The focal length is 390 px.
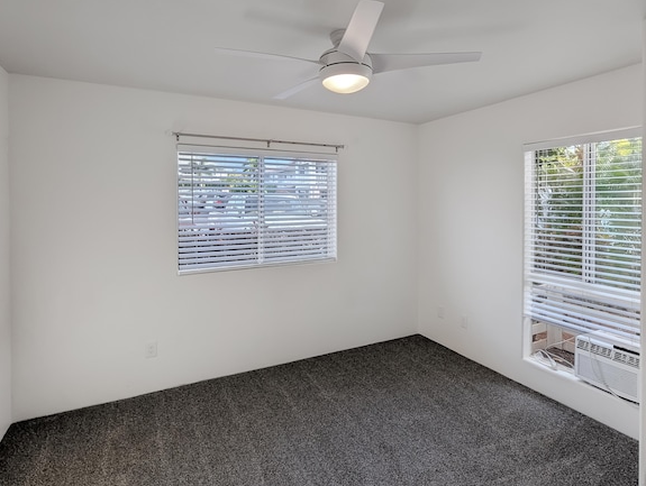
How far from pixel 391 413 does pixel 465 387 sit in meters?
0.78

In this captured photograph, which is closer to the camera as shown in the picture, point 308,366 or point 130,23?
point 130,23

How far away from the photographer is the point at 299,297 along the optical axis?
12.2 feet

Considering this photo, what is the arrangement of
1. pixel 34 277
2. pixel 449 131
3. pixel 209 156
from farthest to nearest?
pixel 449 131 → pixel 209 156 → pixel 34 277

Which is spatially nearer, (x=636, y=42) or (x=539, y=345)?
(x=636, y=42)

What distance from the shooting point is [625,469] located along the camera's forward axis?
2206 mm

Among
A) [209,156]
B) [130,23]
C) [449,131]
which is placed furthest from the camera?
[449,131]

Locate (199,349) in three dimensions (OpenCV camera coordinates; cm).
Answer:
(-104, 90, 328)

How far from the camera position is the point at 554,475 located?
2.17 m

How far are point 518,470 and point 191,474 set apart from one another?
6.09 feet

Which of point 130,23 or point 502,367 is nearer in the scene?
point 130,23

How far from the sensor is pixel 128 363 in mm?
3022

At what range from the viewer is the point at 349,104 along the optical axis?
3.42 metres

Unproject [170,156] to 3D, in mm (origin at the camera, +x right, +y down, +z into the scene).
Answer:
(-1201, -679, 3072)

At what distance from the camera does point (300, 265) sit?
369 centimetres

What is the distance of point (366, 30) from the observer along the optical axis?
1.58m

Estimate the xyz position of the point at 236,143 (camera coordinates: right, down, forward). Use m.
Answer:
(-0.73, -0.84, 3.29)

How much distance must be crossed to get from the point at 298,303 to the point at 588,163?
8.45 ft

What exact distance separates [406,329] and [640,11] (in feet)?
10.9

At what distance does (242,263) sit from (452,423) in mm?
2064

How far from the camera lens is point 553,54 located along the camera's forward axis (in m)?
2.29

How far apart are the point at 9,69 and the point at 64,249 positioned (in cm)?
120

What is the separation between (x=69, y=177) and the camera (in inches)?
108
